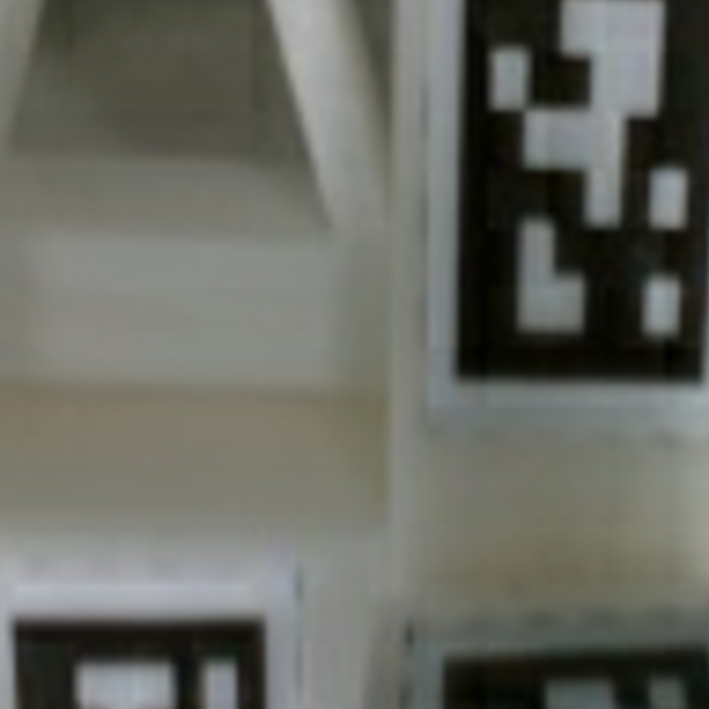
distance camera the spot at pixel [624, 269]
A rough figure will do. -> 87 mm
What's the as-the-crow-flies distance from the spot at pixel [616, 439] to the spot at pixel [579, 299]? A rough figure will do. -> 7 mm
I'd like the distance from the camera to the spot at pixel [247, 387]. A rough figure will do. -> 99 mm
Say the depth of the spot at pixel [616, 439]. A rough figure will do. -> 90 mm
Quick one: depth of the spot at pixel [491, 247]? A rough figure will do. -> 87 mm
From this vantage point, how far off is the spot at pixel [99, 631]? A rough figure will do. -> 96 mm
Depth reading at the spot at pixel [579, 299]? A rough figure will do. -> 88 mm
